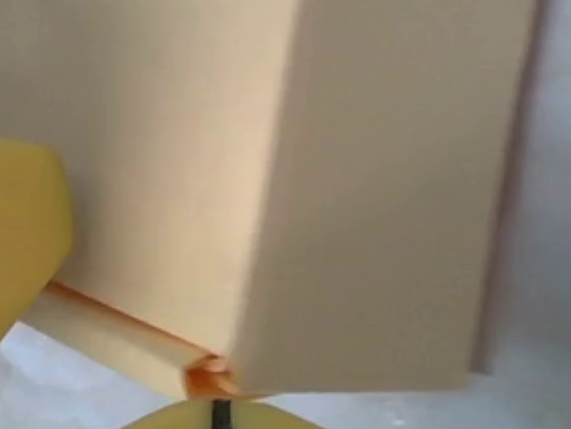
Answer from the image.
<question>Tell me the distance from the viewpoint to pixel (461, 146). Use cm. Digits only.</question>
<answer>11.4</answer>
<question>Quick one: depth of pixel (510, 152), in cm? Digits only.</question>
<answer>12.3</answer>
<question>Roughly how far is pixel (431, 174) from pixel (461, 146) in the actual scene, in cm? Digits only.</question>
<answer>0.7</answer>
